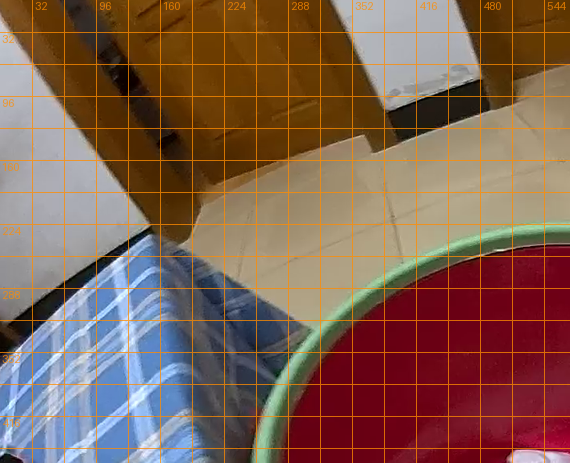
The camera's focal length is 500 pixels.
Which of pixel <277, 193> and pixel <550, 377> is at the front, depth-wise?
pixel <550, 377>
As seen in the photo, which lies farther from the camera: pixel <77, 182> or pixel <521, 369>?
pixel <77, 182>
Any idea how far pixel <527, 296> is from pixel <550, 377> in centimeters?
8.2
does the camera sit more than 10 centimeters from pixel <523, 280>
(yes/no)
Yes
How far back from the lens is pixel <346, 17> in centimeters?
150.8
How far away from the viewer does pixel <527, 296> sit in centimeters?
27.7
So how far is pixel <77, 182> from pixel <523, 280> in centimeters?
188.5
